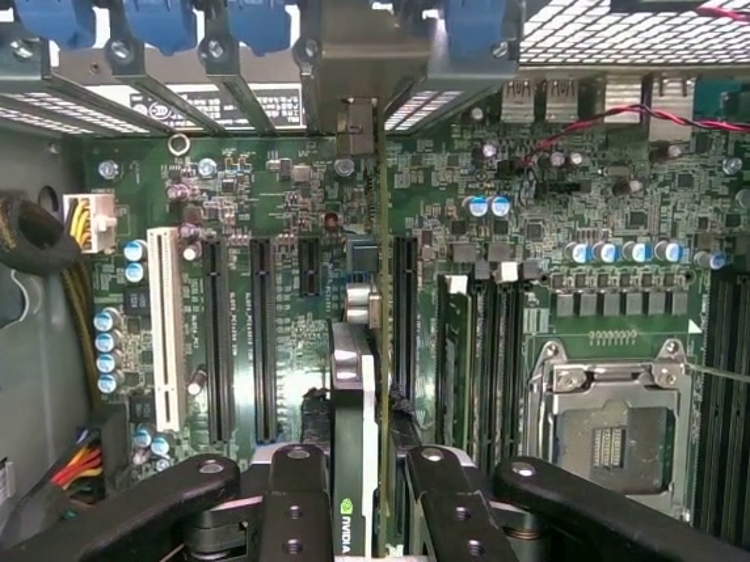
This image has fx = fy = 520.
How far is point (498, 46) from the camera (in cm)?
10.9
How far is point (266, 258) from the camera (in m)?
0.219
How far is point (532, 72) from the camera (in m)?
0.190
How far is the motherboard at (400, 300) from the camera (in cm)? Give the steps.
Physical size ≈ 27.5 cm
Endpoints: (94, 277), (708, 324)
Size in pixels = √((708 - 94)² + (324 - 277)²) = 616 px
Depth = focal length · physical size / size in pixels = 520 · 27.5 / 616 = 23.2 cm
